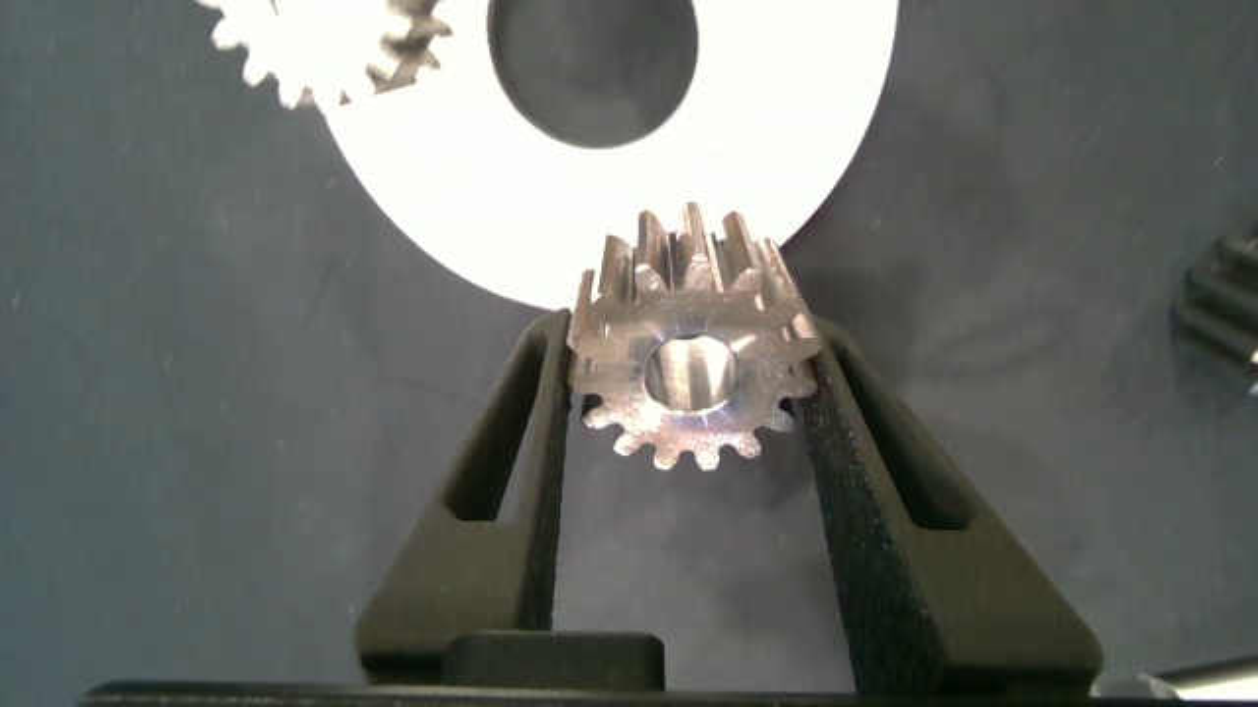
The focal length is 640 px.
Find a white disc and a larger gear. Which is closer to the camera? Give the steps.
White disc: at (508, 199), depth ≈ 16.9 cm
Larger gear: at (692, 336), depth ≈ 9.9 cm
Compare the depths: 9.9 < 16.9
Closer: larger gear
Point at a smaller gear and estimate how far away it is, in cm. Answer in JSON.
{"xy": [343, 50], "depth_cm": 12.1}
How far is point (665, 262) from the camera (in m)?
0.105
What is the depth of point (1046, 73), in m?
0.156
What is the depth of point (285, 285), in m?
0.190
